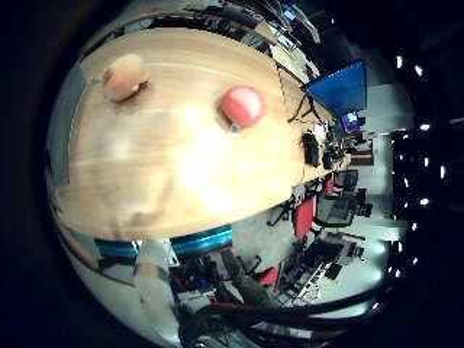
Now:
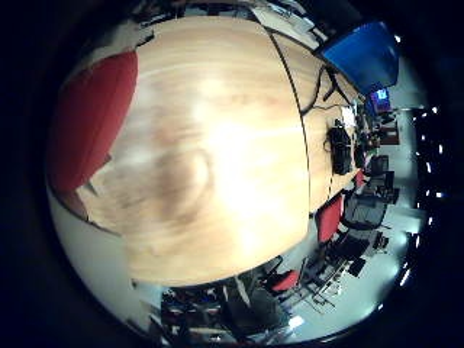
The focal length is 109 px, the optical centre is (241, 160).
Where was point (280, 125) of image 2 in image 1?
[278, 122]
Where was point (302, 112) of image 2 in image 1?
[288, 120]
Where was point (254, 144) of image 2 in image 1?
[267, 126]
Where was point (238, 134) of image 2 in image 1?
[261, 119]
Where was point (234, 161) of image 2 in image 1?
[259, 131]
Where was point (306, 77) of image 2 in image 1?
[293, 101]
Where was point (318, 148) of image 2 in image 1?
[295, 144]
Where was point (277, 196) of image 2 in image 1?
[276, 156]
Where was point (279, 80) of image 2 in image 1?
[279, 100]
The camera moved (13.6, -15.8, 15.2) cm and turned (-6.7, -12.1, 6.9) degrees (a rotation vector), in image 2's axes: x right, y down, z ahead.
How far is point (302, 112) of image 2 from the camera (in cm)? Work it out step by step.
Match in image 1: (288, 120)
Lens distortion: too large to triangulate
Depth by eye ≈ 29.7 cm
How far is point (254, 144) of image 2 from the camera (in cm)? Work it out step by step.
Match in image 1: (267, 126)
Lens distortion: small
With the camera's turn undone = (267, 126) rotated by (6.7, 12.1, -6.9) degrees = (289, 103)
Shift in y = 103 - 144 = -41 px
Pixels from centre = 103 - 160 = -57 px
Depth = (focal length * move down - pixels from centre * move ahead) / shift = (109 * (-15.8) - (-57) * 15.2) / (-41) = (-1722.2 - (-866.4)) / (-41) = -855.8 / (-41) = 20.9 cm
